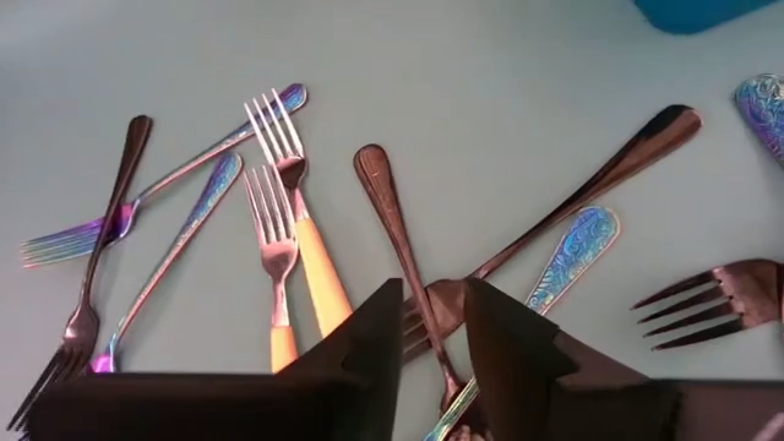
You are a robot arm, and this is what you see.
Tell me the gap between the fingertips and the orange-handled fork at (306, 251). -> I'd put it at 11.5 centimeters.
am i left of the dark handle at (391, 210)
(Y/N) -> N
How far ahead, along the approach direction, is the dark handle at (391, 210) from the gripper fingers? -> 10.8 centimeters from the fingertips.
